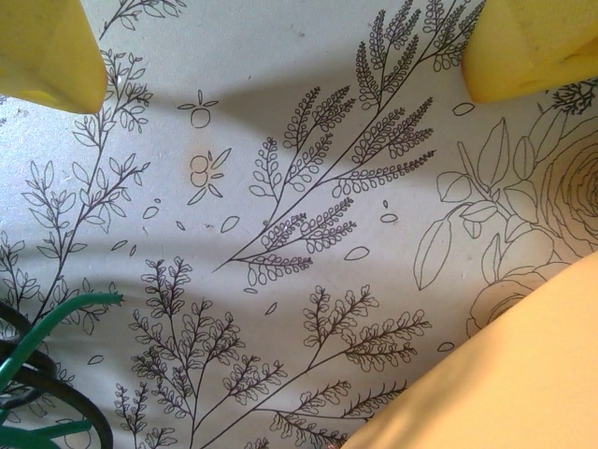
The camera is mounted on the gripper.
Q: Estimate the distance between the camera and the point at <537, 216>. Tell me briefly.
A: Roughly 3.8 inches from the viewpoint.
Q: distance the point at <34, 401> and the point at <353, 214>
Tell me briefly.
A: Around 4.6 inches, point to point.
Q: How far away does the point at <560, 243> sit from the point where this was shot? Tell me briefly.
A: About 3.8 inches from the camera.
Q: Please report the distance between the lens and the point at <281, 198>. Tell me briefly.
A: Roughly 4.0 inches from the viewpoint.
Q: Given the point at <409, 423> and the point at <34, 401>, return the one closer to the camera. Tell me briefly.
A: The point at <409, 423>, it seems.
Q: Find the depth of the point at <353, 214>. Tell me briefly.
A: Roughly 4.0 inches from the viewpoint.
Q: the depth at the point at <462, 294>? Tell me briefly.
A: About 4.0 inches.
